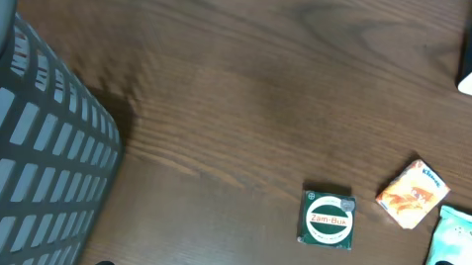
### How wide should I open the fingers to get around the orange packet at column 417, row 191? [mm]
About 76 millimetres.

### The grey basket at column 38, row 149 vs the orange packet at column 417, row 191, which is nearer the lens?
The grey basket.

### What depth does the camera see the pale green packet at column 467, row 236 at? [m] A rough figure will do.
About 0.39 metres.

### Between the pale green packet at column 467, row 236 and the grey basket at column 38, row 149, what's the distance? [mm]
About 445 millimetres.

